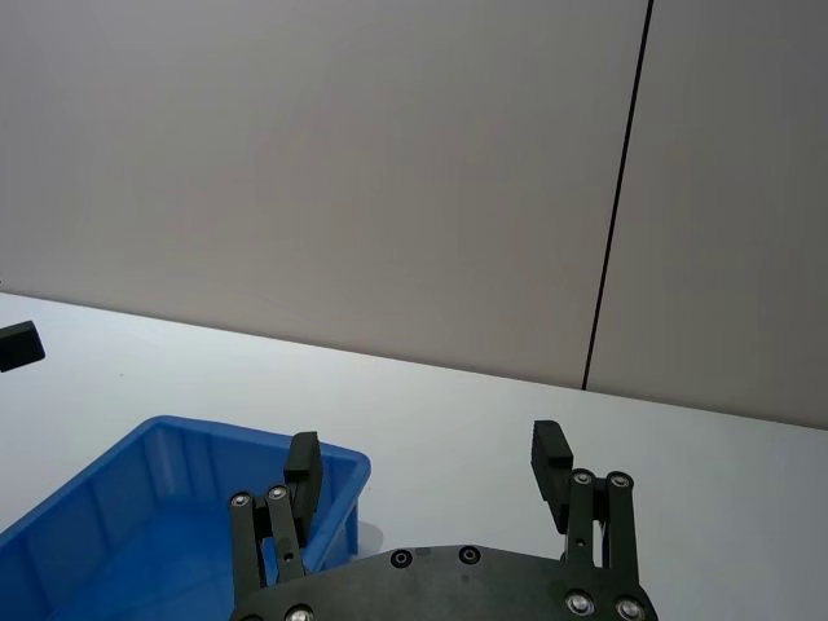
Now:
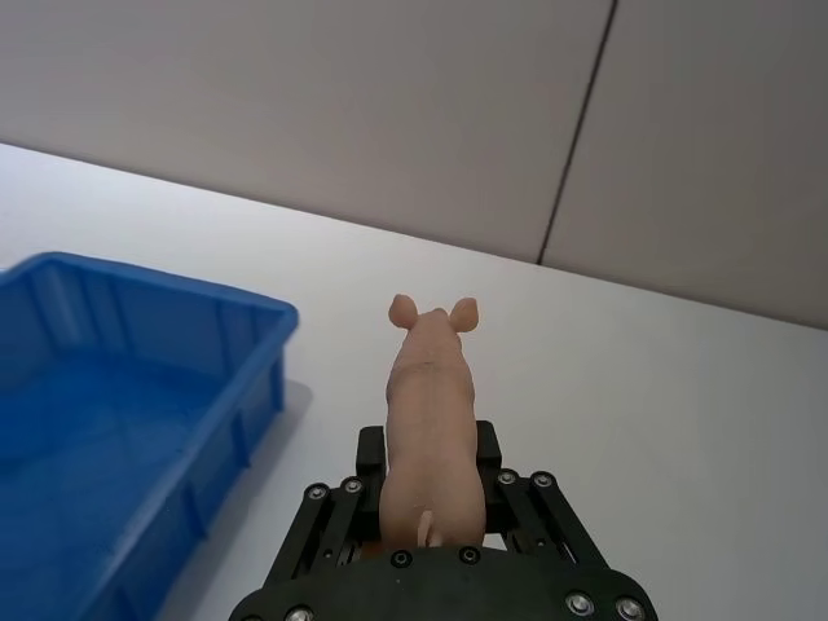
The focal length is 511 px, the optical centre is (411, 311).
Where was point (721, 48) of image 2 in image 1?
[718, 195]
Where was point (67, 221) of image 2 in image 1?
[158, 378]
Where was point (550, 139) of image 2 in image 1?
[578, 278]
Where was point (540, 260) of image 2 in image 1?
[584, 385]
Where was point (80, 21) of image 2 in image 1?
[175, 213]
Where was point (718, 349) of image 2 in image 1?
[772, 466]
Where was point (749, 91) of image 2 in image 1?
[752, 227]
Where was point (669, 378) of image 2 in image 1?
[725, 500]
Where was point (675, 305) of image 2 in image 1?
[722, 422]
